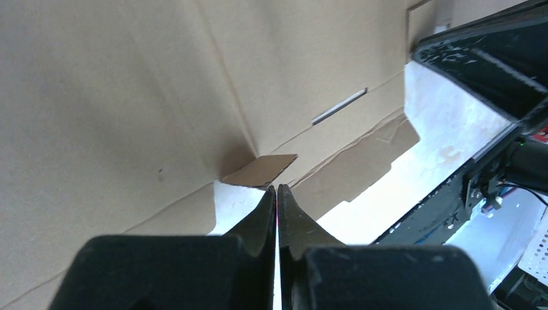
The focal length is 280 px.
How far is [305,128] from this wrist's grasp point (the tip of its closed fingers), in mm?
51

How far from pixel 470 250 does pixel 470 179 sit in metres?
0.203

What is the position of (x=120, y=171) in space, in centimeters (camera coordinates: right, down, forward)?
(-7.4, 0.8, 12.9)

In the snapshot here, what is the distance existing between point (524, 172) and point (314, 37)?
1.208ft

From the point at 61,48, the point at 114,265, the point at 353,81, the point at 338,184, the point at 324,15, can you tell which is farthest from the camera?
the point at 338,184

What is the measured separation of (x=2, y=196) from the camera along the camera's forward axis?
109 mm

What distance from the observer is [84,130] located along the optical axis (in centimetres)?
11.5

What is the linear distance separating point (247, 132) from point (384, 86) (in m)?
0.113

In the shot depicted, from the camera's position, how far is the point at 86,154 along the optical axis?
119mm

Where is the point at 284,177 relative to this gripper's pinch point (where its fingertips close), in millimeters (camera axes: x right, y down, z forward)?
(4, -5, 36)

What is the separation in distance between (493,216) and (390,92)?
40.5cm

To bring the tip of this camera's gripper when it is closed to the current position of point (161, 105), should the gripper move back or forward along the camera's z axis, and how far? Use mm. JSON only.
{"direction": "back", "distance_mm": 22}

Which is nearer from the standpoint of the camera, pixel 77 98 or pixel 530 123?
pixel 77 98

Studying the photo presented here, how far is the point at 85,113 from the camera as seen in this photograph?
0.113 m

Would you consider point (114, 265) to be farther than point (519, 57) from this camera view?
No

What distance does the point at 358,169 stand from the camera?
21.8 centimetres

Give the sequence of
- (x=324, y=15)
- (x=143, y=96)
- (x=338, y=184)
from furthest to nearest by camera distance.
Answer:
(x=338, y=184) > (x=324, y=15) > (x=143, y=96)

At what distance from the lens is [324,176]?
0.204m

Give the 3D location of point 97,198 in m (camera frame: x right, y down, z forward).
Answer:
(-0.084, 0.020, 0.128)

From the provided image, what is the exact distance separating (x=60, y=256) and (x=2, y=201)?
36mm

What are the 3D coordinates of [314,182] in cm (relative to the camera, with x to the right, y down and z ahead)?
(2.6, 2.0, 20.1)

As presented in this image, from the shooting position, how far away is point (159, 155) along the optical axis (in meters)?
0.136

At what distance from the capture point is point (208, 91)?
137 mm

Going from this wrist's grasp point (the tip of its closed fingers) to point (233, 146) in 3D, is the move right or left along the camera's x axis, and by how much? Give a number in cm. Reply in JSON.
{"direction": "left", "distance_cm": 2.5}

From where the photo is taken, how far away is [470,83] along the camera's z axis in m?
0.182

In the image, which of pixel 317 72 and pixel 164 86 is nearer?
pixel 164 86

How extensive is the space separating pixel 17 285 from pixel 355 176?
20.4 centimetres
